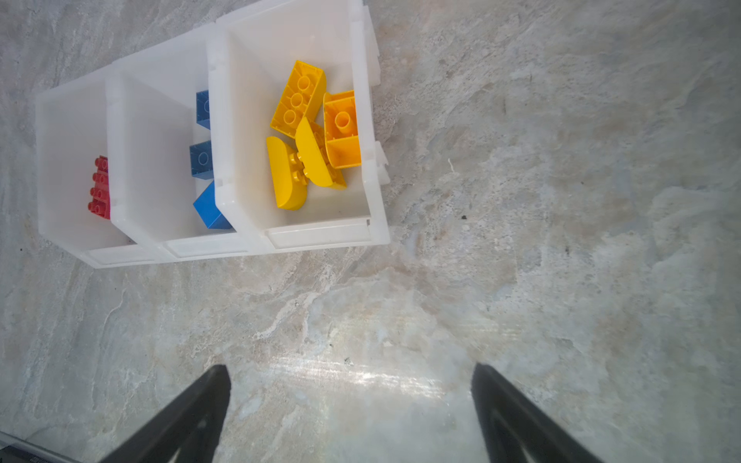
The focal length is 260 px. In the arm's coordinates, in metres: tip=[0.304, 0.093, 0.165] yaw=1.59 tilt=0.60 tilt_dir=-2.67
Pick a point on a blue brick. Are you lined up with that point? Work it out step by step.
Blue brick: pixel (199, 102)
Where the gripper would land if lowered vertically: (397, 298)
Offset right in the image: about -0.205 m
Offset up in the image: about 0.194 m
Image right, in the arm's axes = (cos(yaw), sin(yaw)) = (cos(1.59), sin(1.59)) = (-0.019, 1.000)
Image up, in the arm's axes = (-sin(yaw), cos(yaw)) = (-1.000, -0.019)
Move = offset right * image right + offset up * image up = -0.205 * (-0.019, 1.000) + 0.194 * (-1.000, -0.019) = (-0.190, -0.209) m
New position = tip + move = (0.304, 0.093) + (-0.190, -0.209) = (0.114, -0.116) m
Distance to move = sqrt((-0.190)^2 + (-0.209)^2) = 0.282 m
Lined up (within 0.02 m)? 0.282 >= 0.02, so no
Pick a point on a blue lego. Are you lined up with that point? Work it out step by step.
Blue lego: pixel (202, 163)
Where the gripper would land if lowered vertically: (397, 298)
Offset right in the image: about -0.204 m
Offset up in the image: about 0.132 m
Image right, in the arm's axes = (cos(yaw), sin(yaw)) = (cos(1.59), sin(1.59)) = (-0.019, 1.000)
Image up, in the arm's axes = (-sin(yaw), cos(yaw)) = (-1.000, -0.019)
Move = offset right * image right + offset up * image up = -0.204 * (-0.019, 1.000) + 0.132 * (-1.000, -0.019) = (-0.128, -0.207) m
New position = tip + move = (0.304, 0.093) + (-0.128, -0.207) = (0.176, -0.114) m
Distance to move = sqrt((-0.128)^2 + (-0.207)^2) = 0.243 m
Lined up (within 0.02 m)? 0.243 >= 0.02, so no
